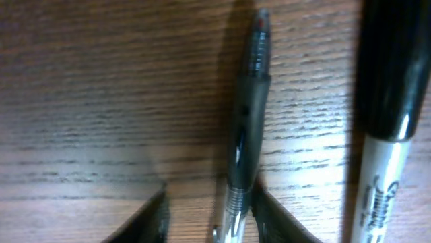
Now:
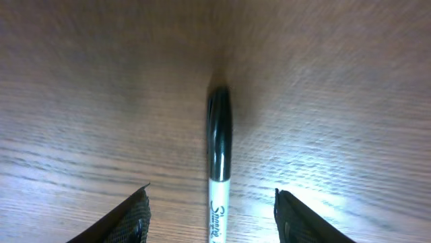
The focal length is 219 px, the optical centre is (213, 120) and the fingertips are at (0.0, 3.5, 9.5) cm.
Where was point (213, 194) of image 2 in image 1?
[380, 164]
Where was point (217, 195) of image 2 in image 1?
[389, 165]
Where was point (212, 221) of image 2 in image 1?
[374, 206]
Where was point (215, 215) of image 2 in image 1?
[381, 198]
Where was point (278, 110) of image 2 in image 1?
out of view
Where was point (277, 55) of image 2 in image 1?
out of view
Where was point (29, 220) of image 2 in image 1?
out of view
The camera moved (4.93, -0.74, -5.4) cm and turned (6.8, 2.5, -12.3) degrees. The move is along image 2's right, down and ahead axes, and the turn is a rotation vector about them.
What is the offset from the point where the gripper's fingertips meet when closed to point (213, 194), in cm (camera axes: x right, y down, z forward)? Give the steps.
Same point in image 1: (380, 164)
Lens distortion: small
Without the rotation = (380, 164) rotated by (-6.8, -2.5, 12.3) degrees = (356, 224)
Disparity in x = 356 - 213 = 143 px
Pixels from centre = 356 - 213 = 143 px
Depth = (focal length * move right - pixels from centre * move ahead) / disparity = (219 * 4.93 - 143 * (-5.4)) / 143 = (1079.67 - (-772.2)) / 143 = 1851.87 / 143 = 13.0 cm
Right of the camera = (x - centre x) * depth / focal length = (213 - 213) * 13.0 / 219 = 0.0 cm
Down from the camera = (y - centre y) * depth / focal length = (194 - 120) * 13.0 / 219 = 4.4 cm
Offset = (right, down, depth) - fingertips = (0.0, 4.4, 13.0) - (0.0, 3.5, 9.5) = (0.0, 0.9, 3.5) cm
Between the fingers? no
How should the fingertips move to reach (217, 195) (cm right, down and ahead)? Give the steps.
Same point in image 1: (389, 165)
Lens distortion: small
Without the rotation = (389, 165) rotated by (-6.8, -2.5, 12.3) degrees = (364, 227)
Disparity in x = 364 - 217 = 147 px
Pixels from centre = 364 - 213 = 151 px
Depth = (focal length * move right - pixels from centre * move ahead) / disparity = (219 * 4.93 - 151 * (-5.4)) / 147 = (1079.67 - (-815.4)) / 147 = 1895.07 / 147 = 12.9 cm
Right of the camera = (x - centre x) * depth / focal length = (217 - 213) * 12.9 / 219 = 0.2 cm
Down from the camera = (y - centre y) * depth / focal length = (195 - 120) * 12.9 / 219 = 4.4 cm
Offset = (right, down, depth) - fingertips = (0.2, 4.4, 12.9) - (0.0, 3.5, 9.5) = (0.2, 0.9, 3.4) cm
Between the fingers? no
